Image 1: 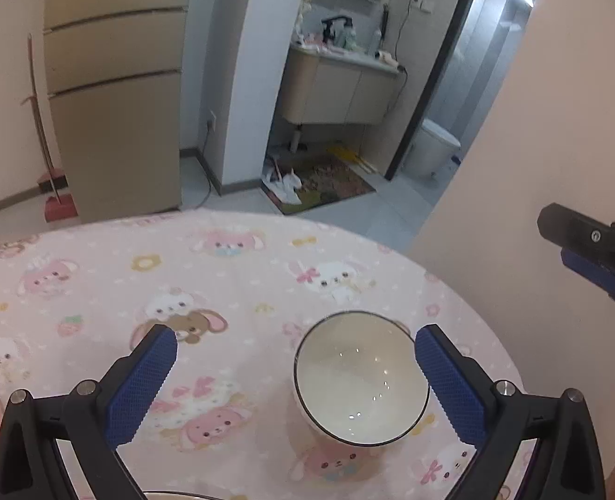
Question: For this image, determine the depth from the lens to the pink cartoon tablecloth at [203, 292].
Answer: Around 11.3 inches.

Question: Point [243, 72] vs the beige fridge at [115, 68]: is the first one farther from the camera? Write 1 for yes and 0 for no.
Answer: 1

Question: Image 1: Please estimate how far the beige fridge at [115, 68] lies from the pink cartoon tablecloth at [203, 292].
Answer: It's about 36.7 inches.

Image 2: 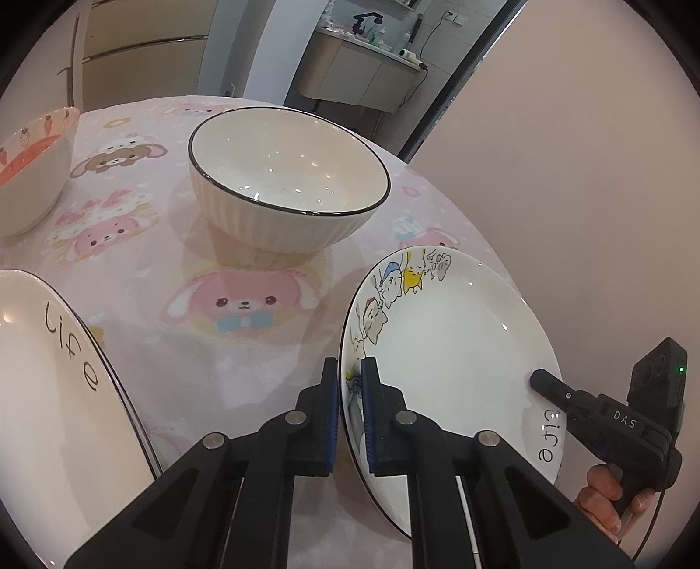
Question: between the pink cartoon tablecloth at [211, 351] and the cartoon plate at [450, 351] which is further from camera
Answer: The cartoon plate is further away.

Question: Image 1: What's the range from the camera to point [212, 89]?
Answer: Around 49.4 inches.

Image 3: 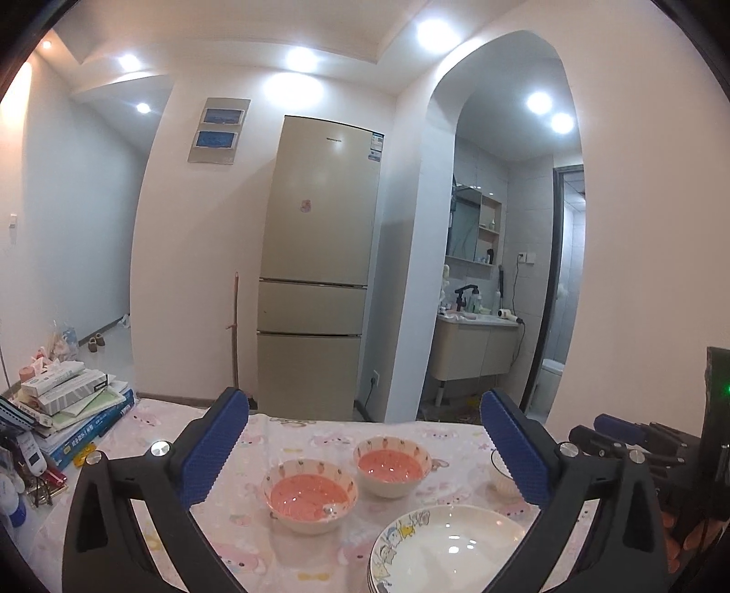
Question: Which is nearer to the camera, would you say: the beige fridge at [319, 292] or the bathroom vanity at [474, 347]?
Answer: the beige fridge

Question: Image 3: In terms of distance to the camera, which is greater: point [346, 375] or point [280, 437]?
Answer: Point [346, 375], I'd say.

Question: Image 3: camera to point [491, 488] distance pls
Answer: Roughly 14.8 inches from the viewpoint.

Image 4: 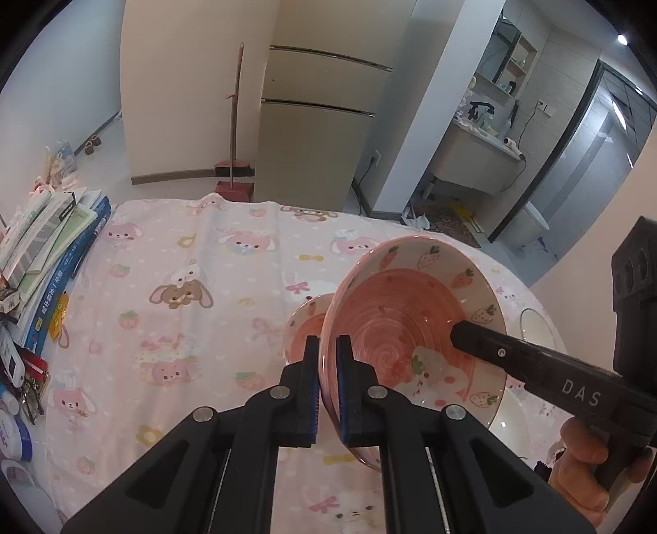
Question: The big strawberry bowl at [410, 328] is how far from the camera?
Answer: Depth: 6.4 inches.

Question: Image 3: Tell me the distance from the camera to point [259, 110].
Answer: Maybe 56.4 inches.

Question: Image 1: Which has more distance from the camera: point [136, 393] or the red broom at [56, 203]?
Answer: The red broom at [56, 203], I'd say.

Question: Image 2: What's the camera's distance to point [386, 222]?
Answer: Maybe 9.1 inches.

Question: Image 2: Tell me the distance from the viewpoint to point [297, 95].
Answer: Around 55.8 inches.

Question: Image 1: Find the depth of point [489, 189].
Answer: I'd estimate 16.2 inches.

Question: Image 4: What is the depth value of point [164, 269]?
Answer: About 11.4 inches from the camera.

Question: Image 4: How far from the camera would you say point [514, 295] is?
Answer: The camera is 17.5 inches from point [514, 295].

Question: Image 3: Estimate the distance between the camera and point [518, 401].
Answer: Around 78.7 inches.

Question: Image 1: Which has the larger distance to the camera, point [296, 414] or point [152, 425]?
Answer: Point [296, 414], by depth.

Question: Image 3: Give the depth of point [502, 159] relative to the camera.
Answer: It's about 85.6 inches away.

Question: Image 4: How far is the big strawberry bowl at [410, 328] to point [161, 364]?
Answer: They're about 9.9 inches apart.

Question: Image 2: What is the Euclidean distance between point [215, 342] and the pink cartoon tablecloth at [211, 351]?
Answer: approx 0.2 inches

